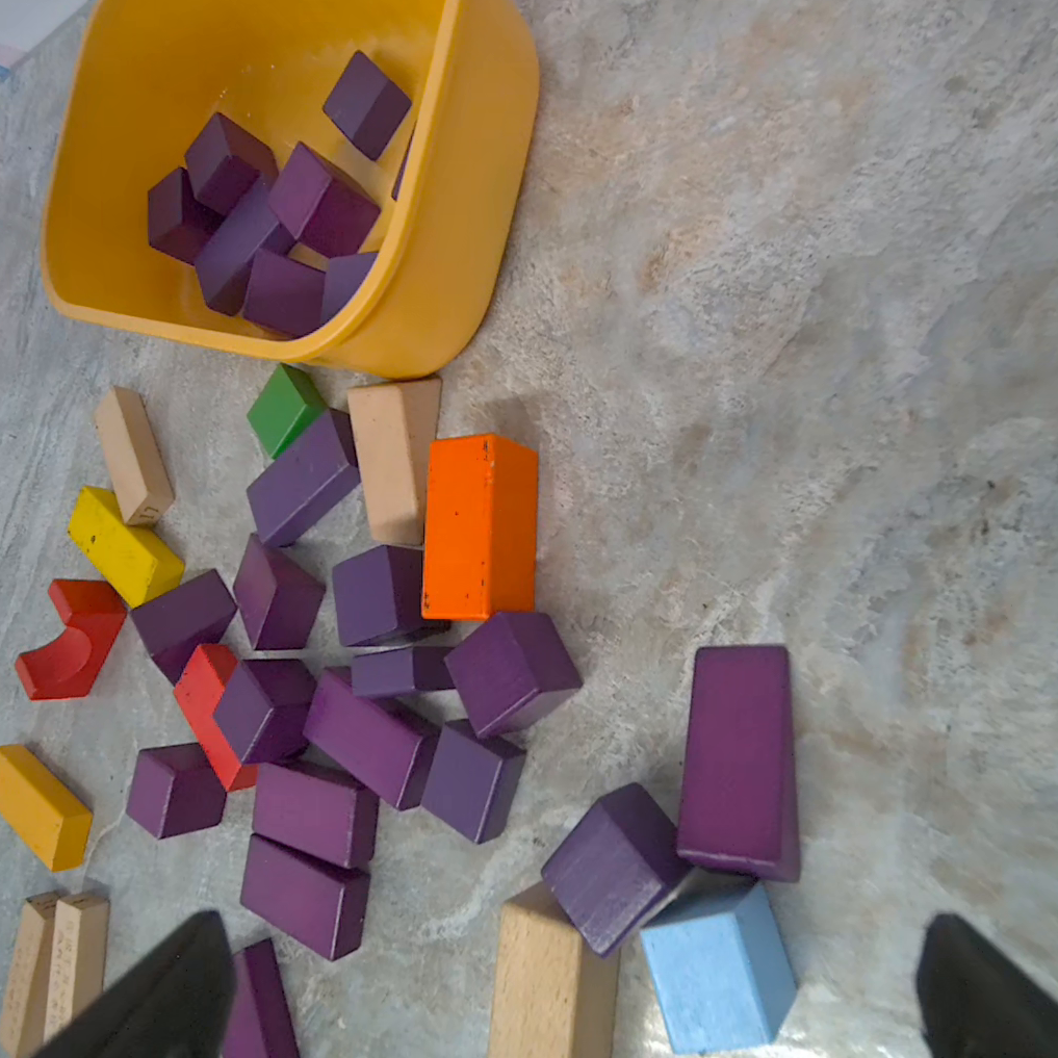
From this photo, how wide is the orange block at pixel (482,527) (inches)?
1.6 in

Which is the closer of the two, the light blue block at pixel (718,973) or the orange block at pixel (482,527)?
the light blue block

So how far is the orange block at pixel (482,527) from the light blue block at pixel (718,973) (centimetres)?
15.1 cm

